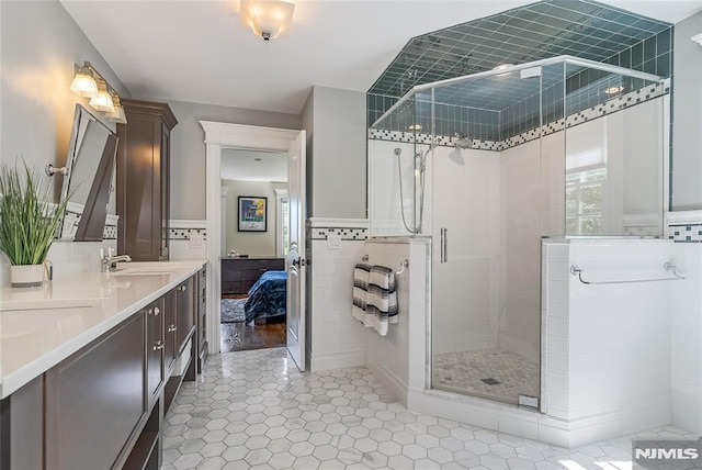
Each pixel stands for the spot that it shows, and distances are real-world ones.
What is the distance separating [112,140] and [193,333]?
1451mm

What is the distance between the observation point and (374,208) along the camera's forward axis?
3.05m

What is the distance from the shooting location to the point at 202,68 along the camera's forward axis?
2.63m

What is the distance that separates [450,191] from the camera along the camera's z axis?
113 inches

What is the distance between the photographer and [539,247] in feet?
7.06

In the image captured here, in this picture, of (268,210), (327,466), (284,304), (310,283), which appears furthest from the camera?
(268,210)

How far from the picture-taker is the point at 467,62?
262cm

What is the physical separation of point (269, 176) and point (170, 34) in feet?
16.3

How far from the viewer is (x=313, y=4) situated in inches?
75.7

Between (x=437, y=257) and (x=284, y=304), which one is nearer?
(x=437, y=257)

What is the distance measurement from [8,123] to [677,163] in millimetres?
3539

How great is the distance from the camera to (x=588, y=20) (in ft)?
6.88

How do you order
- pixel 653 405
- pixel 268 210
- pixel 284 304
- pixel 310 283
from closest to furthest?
pixel 653 405 < pixel 310 283 < pixel 284 304 < pixel 268 210

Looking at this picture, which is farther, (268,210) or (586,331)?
(268,210)

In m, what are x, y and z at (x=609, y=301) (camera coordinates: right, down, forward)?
(1.45, 0.37, 1.90)

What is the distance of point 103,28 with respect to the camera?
2.12 meters

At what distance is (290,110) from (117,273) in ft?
7.23

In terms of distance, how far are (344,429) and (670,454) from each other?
66.6 inches

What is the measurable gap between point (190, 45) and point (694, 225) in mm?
3347

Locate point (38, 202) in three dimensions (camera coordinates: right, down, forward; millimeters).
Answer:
(-1485, -154, 1609)

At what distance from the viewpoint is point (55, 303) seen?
117cm

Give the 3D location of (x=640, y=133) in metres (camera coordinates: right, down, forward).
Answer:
(1.91, -0.67, 2.23)

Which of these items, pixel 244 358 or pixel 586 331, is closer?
pixel 586 331
